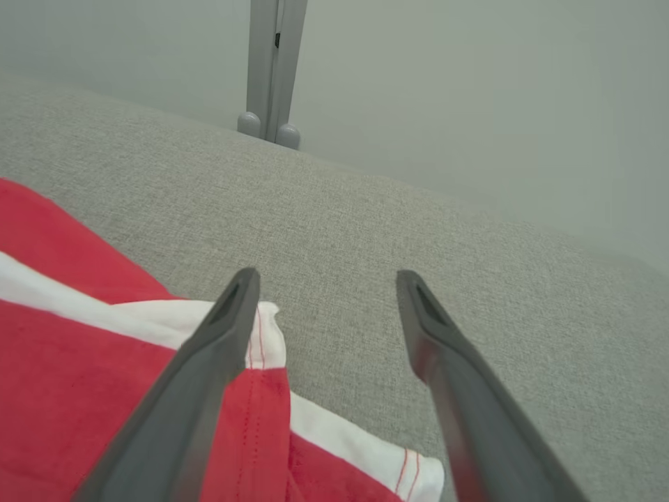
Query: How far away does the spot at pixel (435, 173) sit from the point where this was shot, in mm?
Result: 618
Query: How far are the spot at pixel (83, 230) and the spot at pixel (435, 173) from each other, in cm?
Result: 56.1
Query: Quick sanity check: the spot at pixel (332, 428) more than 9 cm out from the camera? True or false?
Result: true
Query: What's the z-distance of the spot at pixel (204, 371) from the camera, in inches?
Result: 2.7
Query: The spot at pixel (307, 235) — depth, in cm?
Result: 23.3
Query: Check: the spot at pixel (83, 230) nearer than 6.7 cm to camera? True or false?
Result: false
